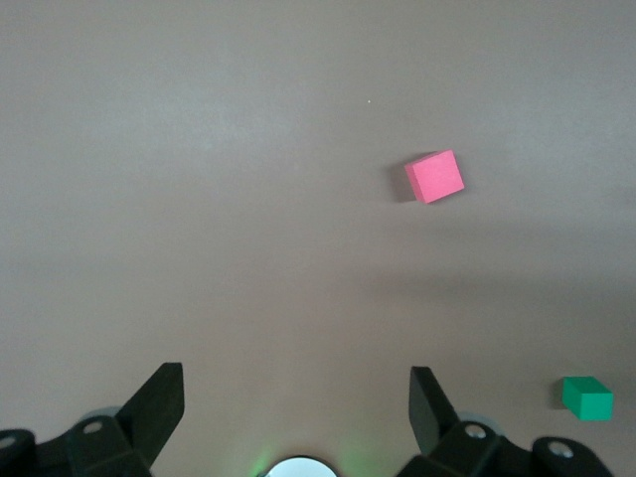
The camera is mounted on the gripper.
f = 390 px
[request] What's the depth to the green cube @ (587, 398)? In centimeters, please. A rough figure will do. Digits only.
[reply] 61
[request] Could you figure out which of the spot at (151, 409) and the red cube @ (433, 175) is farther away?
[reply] red cube @ (433, 175)
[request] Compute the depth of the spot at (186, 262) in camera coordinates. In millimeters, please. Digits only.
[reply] 647
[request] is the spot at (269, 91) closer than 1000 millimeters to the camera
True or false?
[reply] True
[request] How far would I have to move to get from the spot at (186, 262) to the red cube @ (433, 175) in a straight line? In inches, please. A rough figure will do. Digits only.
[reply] 17
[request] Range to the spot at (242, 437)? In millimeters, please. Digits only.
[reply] 706
